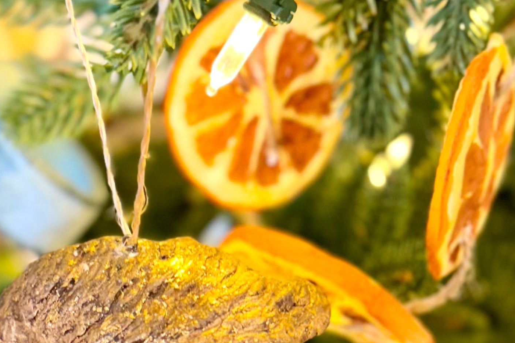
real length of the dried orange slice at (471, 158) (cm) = 6.7
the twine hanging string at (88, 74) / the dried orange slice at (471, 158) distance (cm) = 10.7
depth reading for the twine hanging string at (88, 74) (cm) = 25.8
